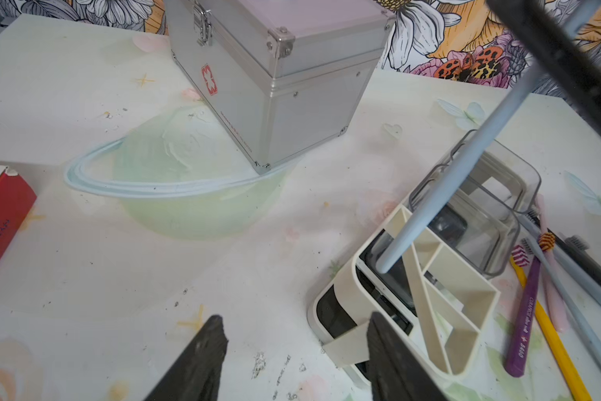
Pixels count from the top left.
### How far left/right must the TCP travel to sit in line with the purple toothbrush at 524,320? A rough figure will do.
24 centimeters to the right

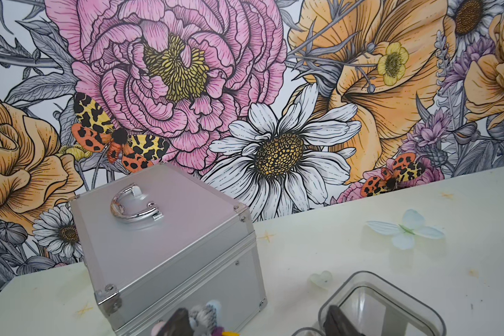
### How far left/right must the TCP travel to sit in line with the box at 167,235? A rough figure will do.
10 centimeters to the left

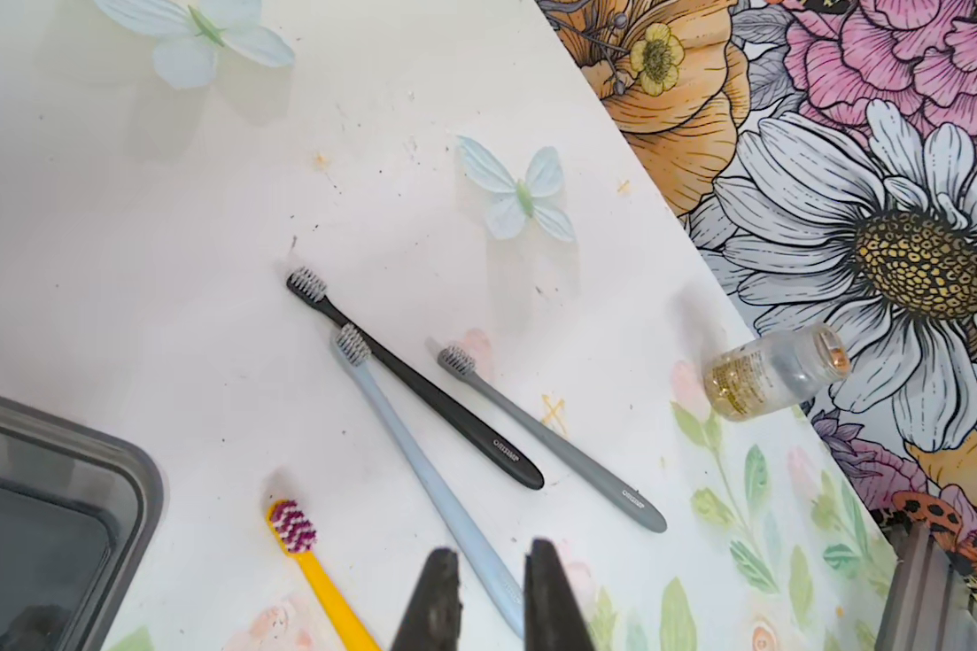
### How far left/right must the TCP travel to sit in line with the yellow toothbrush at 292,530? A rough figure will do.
9 centimeters to the left

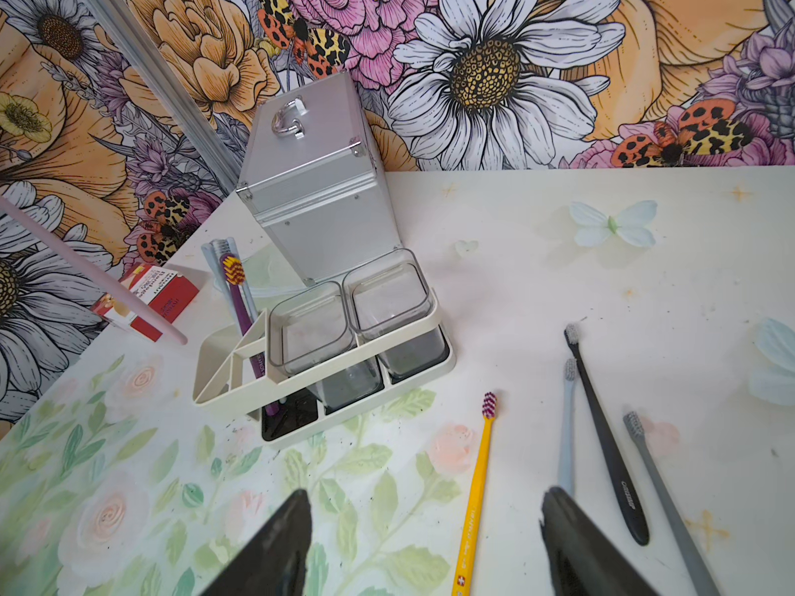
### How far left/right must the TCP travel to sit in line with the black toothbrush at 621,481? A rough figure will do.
16 centimeters to the right

